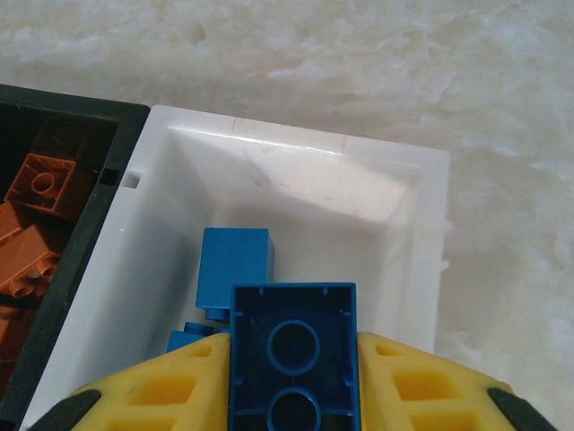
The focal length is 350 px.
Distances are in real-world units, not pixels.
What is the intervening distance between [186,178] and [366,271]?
0.104 meters

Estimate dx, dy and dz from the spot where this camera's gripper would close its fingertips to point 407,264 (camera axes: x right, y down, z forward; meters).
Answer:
(0.041, -0.020, 0.030)

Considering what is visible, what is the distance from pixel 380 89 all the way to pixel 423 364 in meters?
0.202

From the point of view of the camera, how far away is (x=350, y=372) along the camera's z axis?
0.088 meters

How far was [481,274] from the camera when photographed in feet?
0.623

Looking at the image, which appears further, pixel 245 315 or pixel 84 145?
pixel 84 145

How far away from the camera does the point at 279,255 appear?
19.7 cm

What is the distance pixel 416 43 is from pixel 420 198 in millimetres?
173

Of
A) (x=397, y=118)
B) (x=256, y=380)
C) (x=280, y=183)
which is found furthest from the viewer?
(x=397, y=118)

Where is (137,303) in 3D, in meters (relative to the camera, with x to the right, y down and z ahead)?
(-0.060, 0.034, 0.141)

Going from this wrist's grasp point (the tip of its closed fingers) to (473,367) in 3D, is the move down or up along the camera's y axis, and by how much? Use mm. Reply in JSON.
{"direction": "down", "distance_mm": 39}

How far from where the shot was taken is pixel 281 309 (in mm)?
101

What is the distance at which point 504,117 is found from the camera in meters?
0.221

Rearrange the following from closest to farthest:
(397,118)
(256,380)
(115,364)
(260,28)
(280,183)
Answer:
1. (256,380)
2. (115,364)
3. (280,183)
4. (397,118)
5. (260,28)

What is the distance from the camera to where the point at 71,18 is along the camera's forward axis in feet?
0.914

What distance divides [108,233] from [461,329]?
172 mm

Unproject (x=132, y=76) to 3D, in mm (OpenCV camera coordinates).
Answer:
(-112, -103, 254)

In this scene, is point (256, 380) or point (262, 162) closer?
point (256, 380)

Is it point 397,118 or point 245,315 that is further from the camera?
point 397,118

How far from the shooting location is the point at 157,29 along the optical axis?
0.268 meters

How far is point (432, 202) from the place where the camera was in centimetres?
12.4

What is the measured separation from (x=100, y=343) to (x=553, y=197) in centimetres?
23.9

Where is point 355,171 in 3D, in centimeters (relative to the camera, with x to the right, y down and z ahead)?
(2.7, -1.9, 14.0)

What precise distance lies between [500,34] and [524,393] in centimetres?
22.8

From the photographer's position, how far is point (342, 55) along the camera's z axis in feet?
0.809

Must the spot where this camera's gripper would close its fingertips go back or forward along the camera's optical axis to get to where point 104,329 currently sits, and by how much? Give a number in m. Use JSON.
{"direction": "forward", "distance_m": 0.028}

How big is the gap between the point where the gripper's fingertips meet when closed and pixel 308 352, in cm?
0.6
